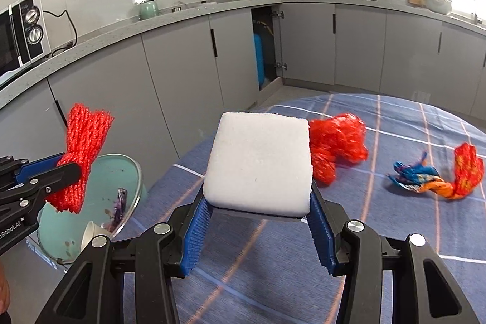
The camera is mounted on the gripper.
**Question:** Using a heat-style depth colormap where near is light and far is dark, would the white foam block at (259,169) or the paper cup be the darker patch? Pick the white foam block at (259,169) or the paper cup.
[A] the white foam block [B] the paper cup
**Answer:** B

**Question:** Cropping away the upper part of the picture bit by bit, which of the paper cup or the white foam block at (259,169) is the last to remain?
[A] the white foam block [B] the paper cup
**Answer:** B

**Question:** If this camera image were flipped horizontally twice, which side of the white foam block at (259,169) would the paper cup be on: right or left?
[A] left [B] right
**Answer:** A

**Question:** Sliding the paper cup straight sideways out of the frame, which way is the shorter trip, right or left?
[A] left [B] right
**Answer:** A

